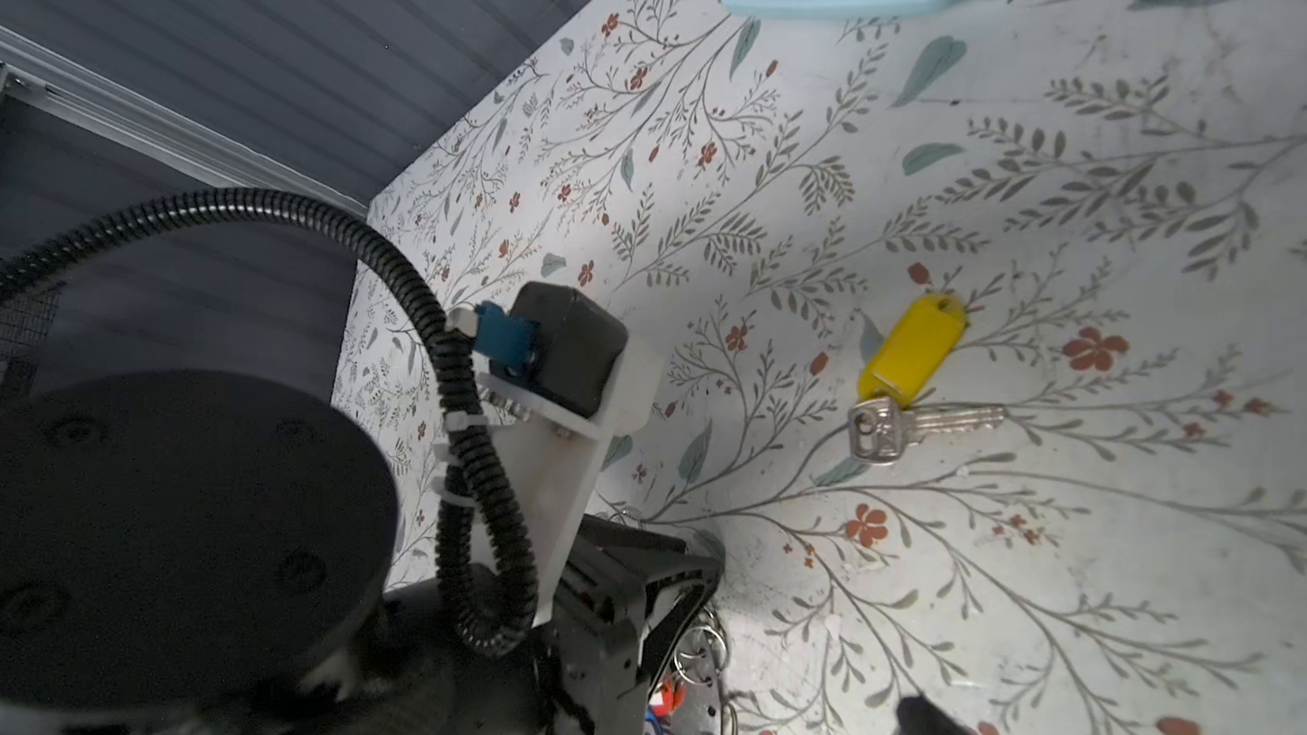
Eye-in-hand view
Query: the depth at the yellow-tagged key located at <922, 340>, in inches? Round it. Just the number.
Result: 8
